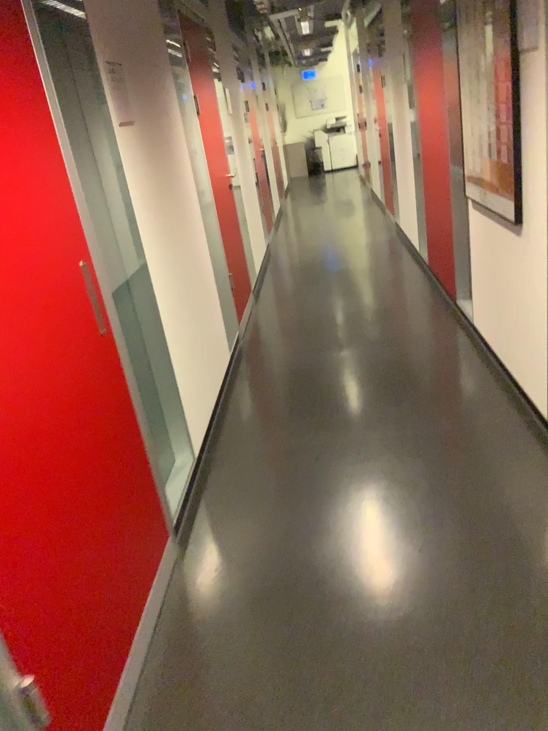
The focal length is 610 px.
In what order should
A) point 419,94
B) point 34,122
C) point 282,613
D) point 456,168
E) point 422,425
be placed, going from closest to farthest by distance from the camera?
point 34,122
point 282,613
point 422,425
point 456,168
point 419,94

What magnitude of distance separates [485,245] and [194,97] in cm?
210

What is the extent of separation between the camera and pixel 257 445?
2.90 metres

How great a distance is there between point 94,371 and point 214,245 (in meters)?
2.12

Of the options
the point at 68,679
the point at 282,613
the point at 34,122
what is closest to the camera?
the point at 68,679

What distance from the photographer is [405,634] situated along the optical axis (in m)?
1.75

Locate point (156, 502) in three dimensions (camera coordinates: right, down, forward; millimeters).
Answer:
(-410, 514, 2156)

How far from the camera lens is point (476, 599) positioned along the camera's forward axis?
1831 mm

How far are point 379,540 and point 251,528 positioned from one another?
49 cm

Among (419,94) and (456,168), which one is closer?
(456,168)

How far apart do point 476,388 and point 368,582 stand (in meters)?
1.46

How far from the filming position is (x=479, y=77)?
2697 millimetres

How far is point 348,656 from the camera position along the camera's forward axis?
1.71 meters

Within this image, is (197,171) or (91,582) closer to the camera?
(91,582)

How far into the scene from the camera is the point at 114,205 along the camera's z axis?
89.2 inches

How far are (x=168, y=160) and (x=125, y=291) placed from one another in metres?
0.83

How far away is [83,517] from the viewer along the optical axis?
155cm

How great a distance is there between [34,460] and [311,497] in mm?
1330

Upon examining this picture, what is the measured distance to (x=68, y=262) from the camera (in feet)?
5.43

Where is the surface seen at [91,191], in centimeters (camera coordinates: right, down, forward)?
(-64, -59, 215)

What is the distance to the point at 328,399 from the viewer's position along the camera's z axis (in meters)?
3.24

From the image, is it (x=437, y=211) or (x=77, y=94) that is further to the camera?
(x=437, y=211)

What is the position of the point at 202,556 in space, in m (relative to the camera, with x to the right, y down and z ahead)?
(-0.25, 0.72, 2.21)
